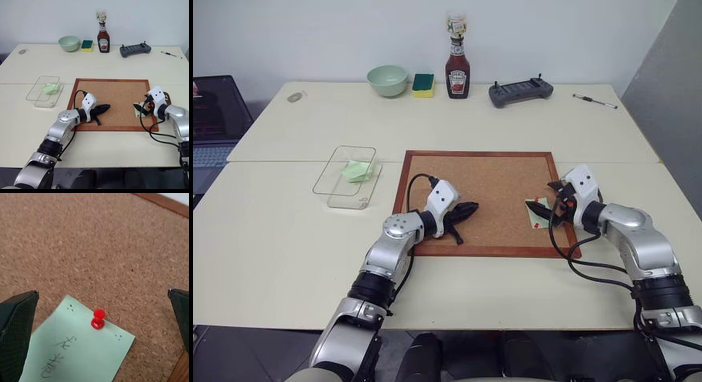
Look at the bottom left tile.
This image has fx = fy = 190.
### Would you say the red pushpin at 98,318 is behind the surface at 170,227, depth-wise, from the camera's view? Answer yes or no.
no

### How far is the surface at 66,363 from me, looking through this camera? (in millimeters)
104 mm

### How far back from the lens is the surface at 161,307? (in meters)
0.129 m

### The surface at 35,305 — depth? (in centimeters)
10.1 cm

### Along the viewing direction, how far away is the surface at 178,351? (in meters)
0.114 m

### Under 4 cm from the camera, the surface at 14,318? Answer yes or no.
no

